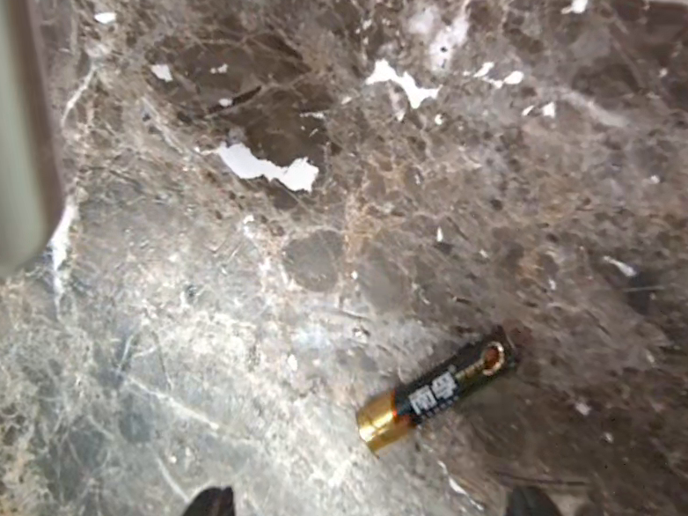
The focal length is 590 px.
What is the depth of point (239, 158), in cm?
16.9
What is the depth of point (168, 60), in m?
0.176
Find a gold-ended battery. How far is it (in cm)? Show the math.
Location: (421, 397)
Edges: (359, 433), (510, 343)
Span in pixels = sqrt((510 - 359)^2 + (433 - 343)^2) = 176 px
Physical span ≈ 4.3 cm
Distance from the camera = focal length * physical span / span in pixels = 590 * 4.3 / 176 = 14.4 cm
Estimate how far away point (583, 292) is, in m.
0.149
